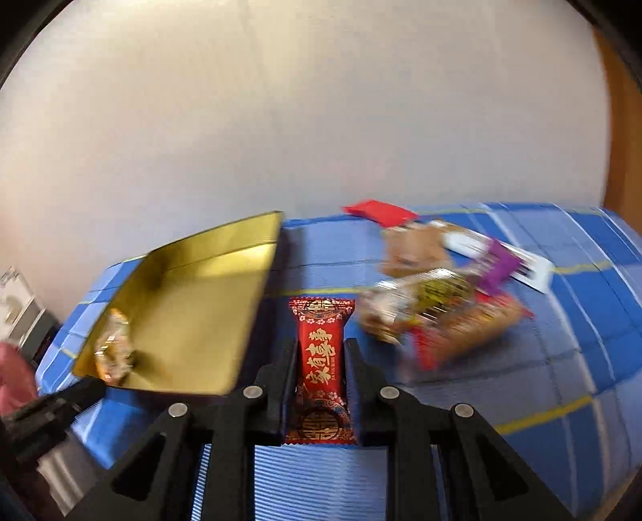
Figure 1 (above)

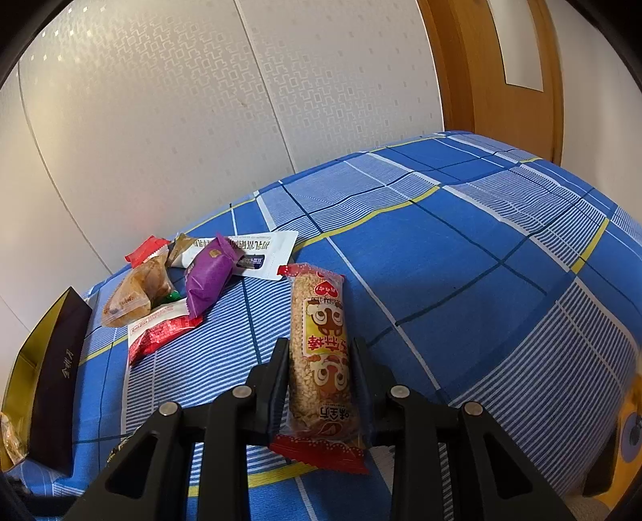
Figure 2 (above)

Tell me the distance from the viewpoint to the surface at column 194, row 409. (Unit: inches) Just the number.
2.6
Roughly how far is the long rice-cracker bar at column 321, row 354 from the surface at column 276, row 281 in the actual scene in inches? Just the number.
3.6
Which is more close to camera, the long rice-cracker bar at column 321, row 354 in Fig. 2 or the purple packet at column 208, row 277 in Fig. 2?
long rice-cracker bar
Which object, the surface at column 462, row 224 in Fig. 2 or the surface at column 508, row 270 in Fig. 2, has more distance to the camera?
surface at column 462, row 224 in Fig. 2
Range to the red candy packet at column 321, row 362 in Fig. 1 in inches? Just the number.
4.0
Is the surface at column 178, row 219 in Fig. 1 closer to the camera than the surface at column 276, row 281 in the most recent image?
No
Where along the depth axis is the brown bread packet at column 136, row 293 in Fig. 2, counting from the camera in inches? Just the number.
6.5
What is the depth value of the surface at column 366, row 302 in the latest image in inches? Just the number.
5.8
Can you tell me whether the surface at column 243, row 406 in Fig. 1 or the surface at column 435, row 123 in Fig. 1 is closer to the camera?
surface at column 243, row 406 in Fig. 1
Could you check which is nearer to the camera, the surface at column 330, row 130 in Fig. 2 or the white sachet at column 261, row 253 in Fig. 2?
white sachet at column 261, row 253 in Fig. 2
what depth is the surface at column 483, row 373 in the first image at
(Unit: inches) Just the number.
5.5
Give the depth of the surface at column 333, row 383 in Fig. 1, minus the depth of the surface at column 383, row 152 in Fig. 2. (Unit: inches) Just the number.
-9.7
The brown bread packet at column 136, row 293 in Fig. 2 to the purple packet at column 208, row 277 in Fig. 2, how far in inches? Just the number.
2.8
